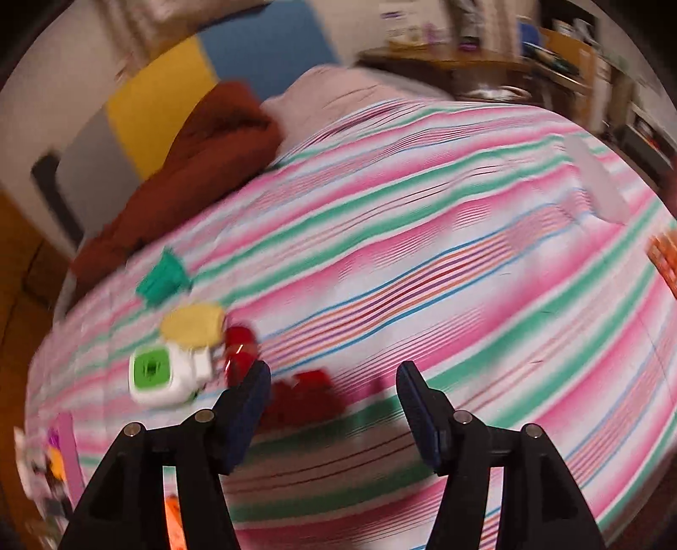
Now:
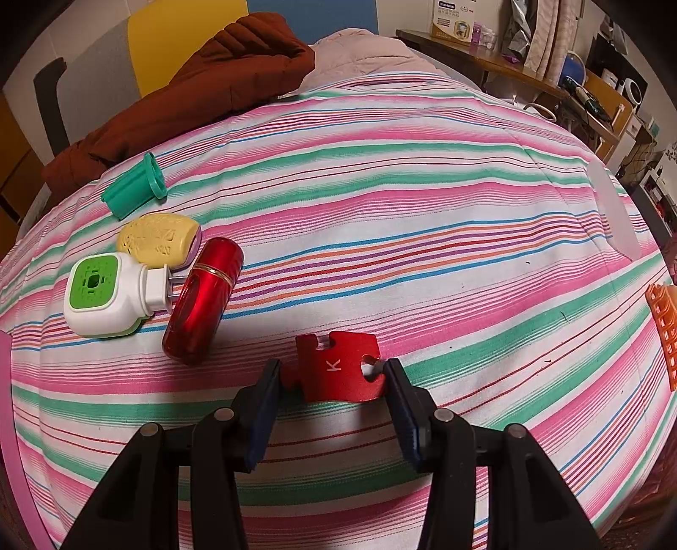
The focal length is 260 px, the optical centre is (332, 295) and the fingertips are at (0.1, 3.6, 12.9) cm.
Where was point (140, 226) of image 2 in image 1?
[178, 318]
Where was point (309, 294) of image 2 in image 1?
[322, 349]
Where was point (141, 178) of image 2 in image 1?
[167, 272]
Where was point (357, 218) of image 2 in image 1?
[351, 276]
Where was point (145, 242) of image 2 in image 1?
[185, 330]
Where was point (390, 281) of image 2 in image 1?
[383, 325]
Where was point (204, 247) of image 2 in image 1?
[232, 327]
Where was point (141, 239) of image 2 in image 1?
[181, 329]
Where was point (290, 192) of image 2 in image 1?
[292, 263]
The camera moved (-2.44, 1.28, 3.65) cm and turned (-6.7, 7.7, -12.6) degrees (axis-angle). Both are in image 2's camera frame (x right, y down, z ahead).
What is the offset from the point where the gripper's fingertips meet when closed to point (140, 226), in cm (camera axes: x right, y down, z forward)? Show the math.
In image 1: (178, 318)
Lens distortion: too large to triangulate
Depth by eye ~ 14.2 cm
Right of the camera ~ -13.5 cm
Down from the camera ~ -4.8 cm
Offset = (right, down, depth) - fingertips = (-13.5, -4.8, 14.2) - (0.1, 3.6, 12.9) = (-13.6, -8.4, 1.3) cm
Between the fingers? no
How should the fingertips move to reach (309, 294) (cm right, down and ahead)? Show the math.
In image 1: (322, 349)
Lens distortion: small
Without the rotation = (322, 349) rotated by (6.7, -7.7, 12.6) degrees = (279, 311)
Shift in x = 279 - 309 = -30 px
Pixels from centre = 279 - 332 = -53 px
Depth = (focal length * move right - pixels from centre * move ahead) / shift = (260 * (-2.44) - (-53) * 3.65) / (-30) = (-634.4 - (-193.45)) / (-30) = -440.95 / (-30) = 14.7 cm
Right of the camera = (x - centre x) * depth / focal length = (309 - 332) * 14.7 / 260 = -1.3 cm
Down from the camera = (y - centre y) * depth / focal length = (294 - 295) * 14.7 / 260 = -0.1 cm
Offset = (right, down, depth) - fingertips = (-1.3, -0.1, 14.7) - (0.1, 3.6, 12.9) = (-1.4, -3.7, 1.8) cm
Between the fingers? no
